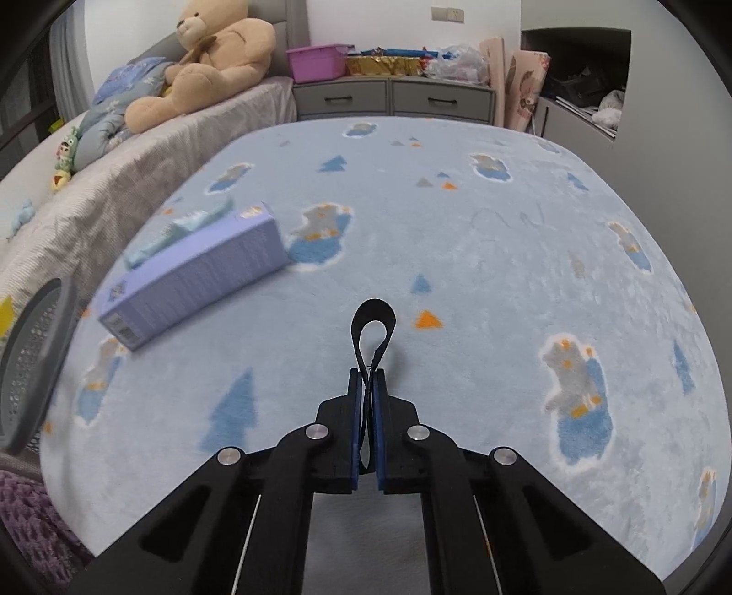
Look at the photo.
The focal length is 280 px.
[request] How far is the blue fleece blanket near x=458, y=275 from the crumpled pale blue wrapper near x=192, y=224?
A. 19.3 cm
B. 12.4 cm
[reply] A
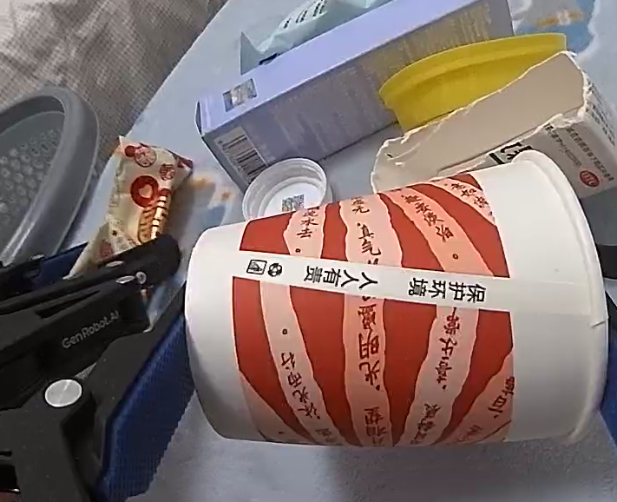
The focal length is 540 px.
[request] How far is point x=612, y=443 from point x=303, y=331?
A. 3.5 cm
B. 18.1 cm
C. 6.0 cm
D. 10.5 cm
[reply] D
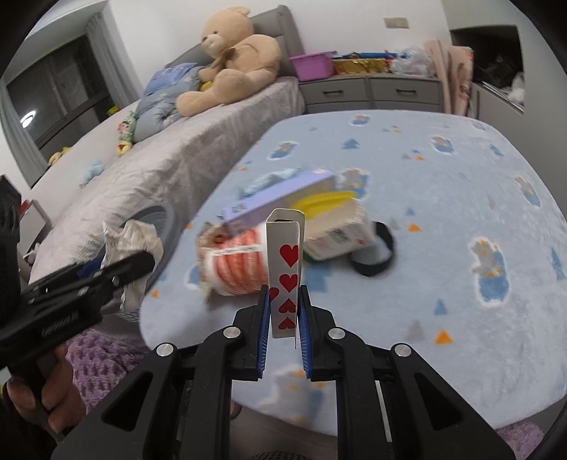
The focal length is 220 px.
[request] How far is the white heart-printed carton near x=285, y=280 from point x=401, y=322?
A. 12.9 cm
B. 44.5 cm
C. 24.0 cm
[reply] A
